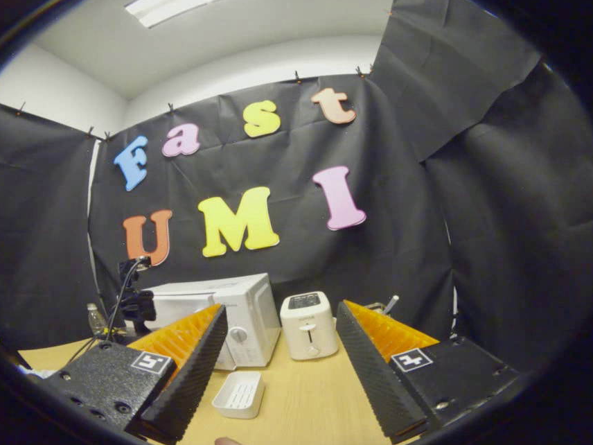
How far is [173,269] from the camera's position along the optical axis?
3.018 feet

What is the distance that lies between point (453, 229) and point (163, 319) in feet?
3.563

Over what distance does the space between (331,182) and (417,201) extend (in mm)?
403

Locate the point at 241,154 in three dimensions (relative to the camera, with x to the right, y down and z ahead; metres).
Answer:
(-0.266, -0.378, 1.022)

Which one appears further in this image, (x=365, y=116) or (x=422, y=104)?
(x=365, y=116)

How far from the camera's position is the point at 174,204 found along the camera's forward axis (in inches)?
39.02

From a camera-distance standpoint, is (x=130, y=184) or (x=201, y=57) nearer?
(x=130, y=184)

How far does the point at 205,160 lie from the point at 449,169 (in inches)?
44.90

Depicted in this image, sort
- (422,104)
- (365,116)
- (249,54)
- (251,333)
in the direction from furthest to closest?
(249,54), (365,116), (422,104), (251,333)

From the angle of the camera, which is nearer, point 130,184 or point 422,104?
point 422,104

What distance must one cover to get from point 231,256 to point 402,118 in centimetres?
112.5

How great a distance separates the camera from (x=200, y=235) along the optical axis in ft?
3.186

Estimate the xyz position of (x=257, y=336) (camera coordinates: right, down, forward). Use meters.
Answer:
(-0.084, 0.305, 0.455)

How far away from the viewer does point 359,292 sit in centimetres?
87.1

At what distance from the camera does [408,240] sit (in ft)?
2.869

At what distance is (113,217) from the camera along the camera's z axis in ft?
3.149

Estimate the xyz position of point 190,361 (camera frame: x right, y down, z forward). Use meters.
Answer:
(-0.047, 0.076, 0.077)

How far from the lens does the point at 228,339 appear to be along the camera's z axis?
17.54 inches

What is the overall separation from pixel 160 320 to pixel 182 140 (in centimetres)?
105.8

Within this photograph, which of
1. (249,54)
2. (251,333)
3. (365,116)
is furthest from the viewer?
(249,54)

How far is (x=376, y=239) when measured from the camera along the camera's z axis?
2.948 ft

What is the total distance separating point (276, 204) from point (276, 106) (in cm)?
63.6

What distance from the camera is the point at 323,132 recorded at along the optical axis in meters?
0.999
